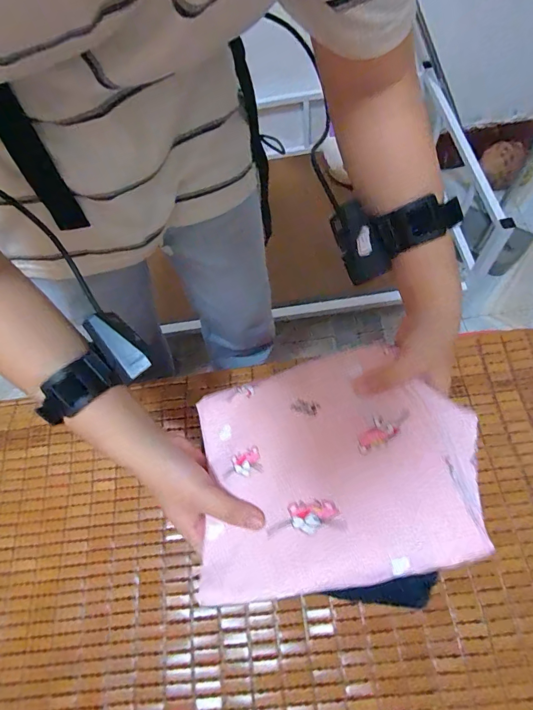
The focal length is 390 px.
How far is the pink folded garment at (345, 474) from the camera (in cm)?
31.5
